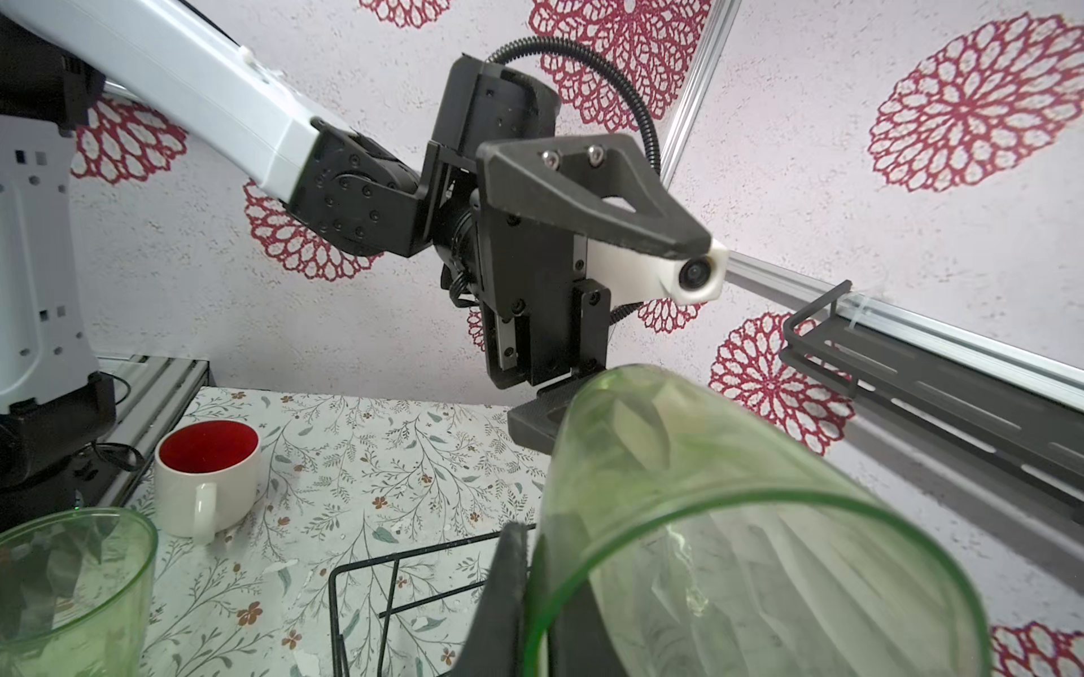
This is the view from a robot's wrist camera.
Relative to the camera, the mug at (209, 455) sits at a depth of 42.2 centimeters.
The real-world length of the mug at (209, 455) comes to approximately 12.7 centimeters.
